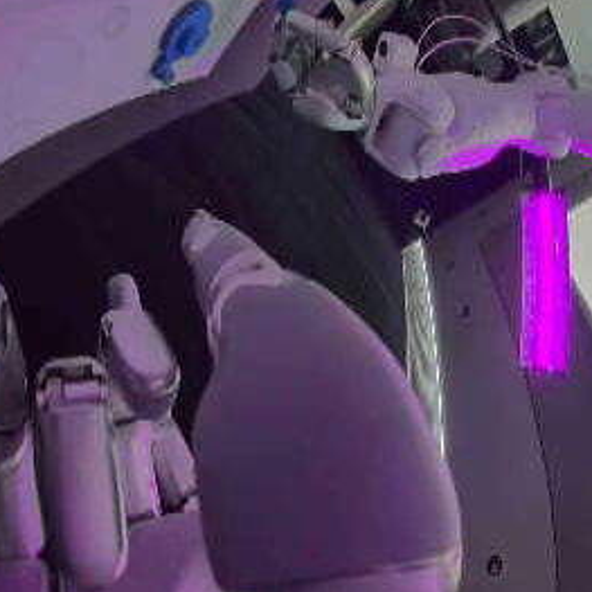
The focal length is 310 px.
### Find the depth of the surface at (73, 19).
12.3 centimeters

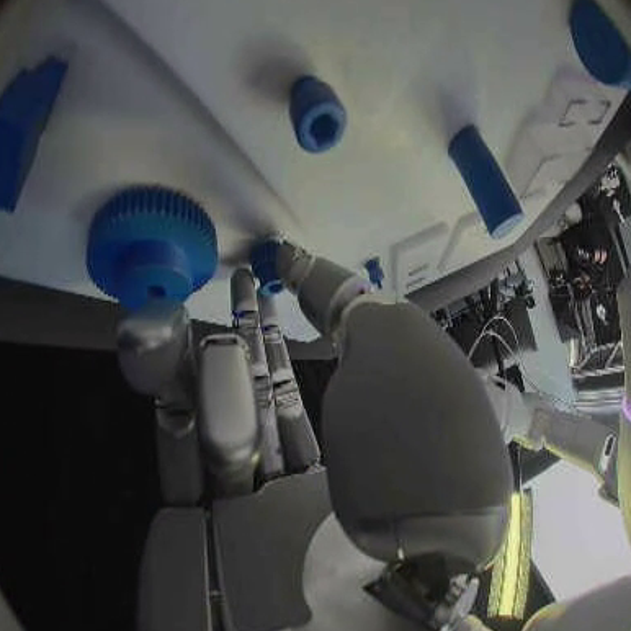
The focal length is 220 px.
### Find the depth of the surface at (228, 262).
12.8 centimeters

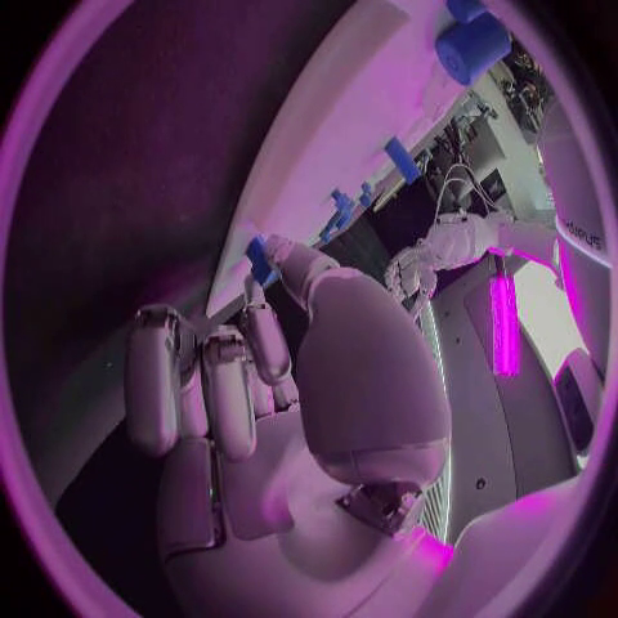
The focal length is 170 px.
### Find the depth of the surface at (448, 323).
200.7 centimeters

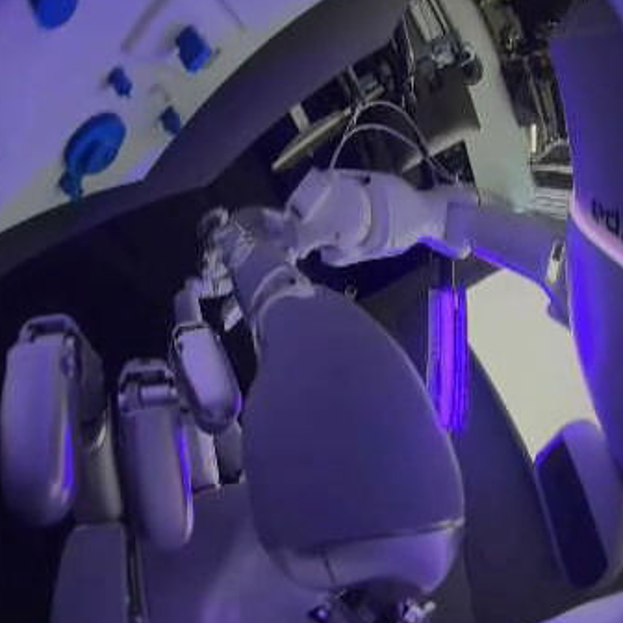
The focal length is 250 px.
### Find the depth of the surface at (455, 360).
70.0 centimeters

